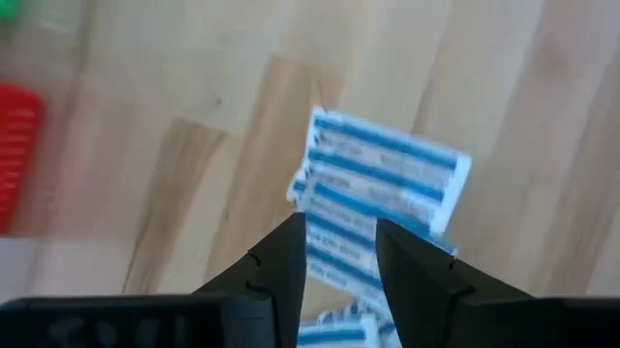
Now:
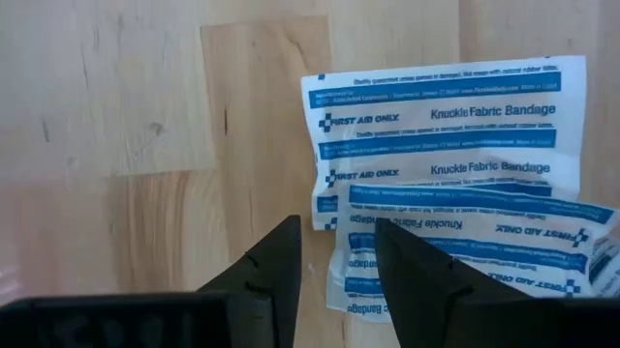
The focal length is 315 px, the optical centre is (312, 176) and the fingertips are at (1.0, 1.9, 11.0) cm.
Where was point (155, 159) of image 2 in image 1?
[209, 118]
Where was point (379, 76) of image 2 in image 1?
[359, 123]
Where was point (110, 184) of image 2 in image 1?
[172, 123]
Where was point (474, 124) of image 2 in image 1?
[403, 174]
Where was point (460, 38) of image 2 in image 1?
[417, 114]
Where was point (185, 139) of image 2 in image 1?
[232, 114]
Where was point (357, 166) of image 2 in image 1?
[327, 173]
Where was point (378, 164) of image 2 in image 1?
[339, 177]
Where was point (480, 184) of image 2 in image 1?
[395, 211]
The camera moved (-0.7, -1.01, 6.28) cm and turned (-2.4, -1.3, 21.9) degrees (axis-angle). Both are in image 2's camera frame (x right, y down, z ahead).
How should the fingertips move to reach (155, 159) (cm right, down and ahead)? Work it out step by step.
In image 1: (209, 118)
Lens distortion: small
Corrected for the turn = (209, 118) rotated by (2.4, 1.3, -21.9) degrees = (200, 146)
Disparity in x = 200 − 155 = 45 px
Pixels from centre = 200 − 312 = -112 px
Depth = (focal length × move right − pixels from centre × move ahead) / disparity = (315 × (-0.7) − (-112) × 6.28) / 45 = (-220.5 − (-703.36)) / 45 = 482.86 / 45 = 10.7 cm
Right of the camera = (x − centre x) × depth / focal length = (155 − 312) × 10.7 / 315 = -5.3 cm
Down from the camera = (y − centre y) × depth / focal length = (159 − 176) × 10.7 / 315 = -0.6 cm
From the fingertips = (right, down, depth) − fingertips = (-5.3, -0.6, 10.7) − (1.0, 1.9, 11.0) = (-6.3, -2.5, -0.3) cm
Between the fingers? no
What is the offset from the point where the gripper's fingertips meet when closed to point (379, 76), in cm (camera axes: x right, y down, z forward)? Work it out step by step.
In image 1: (359, 123)
Lens distortion: small
Corrected for the turn = (359, 123) rotated by (2.4, 1.3, -21.9) degrees = (341, 94)
Disparity in x = 341 − 379 = -38 px
Pixels from centre = 341 − 312 = 29 px
Depth = (focal length × move right − pixels from centre × move ahead) / disparity = (315 × (-0.7) − 29 × 6.28) / (-38) = (-220.5 − 182.12) / (-38) = -402.62 / (-38) = 10.6 cm
Right of the camera = (x − centre x) × depth / focal length = (379 − 312) × 10.6 / 315 = 2.3 cm
Down from the camera = (y − centre y) × depth / focal length = (76 − 176) × 10.6 / 315 = -3.4 cm
From the fingertips = (right, down, depth) − fingertips = (2.3, -3.4, 10.6) − (1.0, 1.9, 11.0) = (1.3, -5.3, -0.4) cm
Between the fingers? no
